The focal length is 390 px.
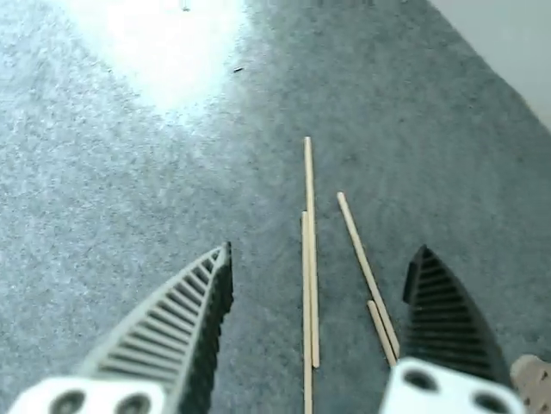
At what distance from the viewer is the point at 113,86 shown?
0.971 ft

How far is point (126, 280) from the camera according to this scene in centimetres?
27.5

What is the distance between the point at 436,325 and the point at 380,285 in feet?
0.722

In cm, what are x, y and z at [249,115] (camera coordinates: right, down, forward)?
(-1.5, -7.1, 31.0)

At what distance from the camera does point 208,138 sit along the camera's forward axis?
0.301m

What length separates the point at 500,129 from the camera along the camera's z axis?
34.0 cm

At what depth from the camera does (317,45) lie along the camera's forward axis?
1.069ft

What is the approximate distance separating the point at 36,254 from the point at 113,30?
17.6 centimetres

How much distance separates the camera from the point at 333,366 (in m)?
0.291

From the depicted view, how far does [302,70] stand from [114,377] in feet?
0.947

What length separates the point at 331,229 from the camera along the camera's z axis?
0.306m

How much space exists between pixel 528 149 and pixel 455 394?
345 mm

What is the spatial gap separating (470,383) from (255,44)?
0.300 m

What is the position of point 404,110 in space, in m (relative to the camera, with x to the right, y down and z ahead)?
(0.114, -0.079, 0.329)

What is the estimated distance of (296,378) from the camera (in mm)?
284

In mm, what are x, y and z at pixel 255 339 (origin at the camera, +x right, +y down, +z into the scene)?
(-9, 96, 281)

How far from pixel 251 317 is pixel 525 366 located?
23.4cm

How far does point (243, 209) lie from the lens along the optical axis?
0.961ft
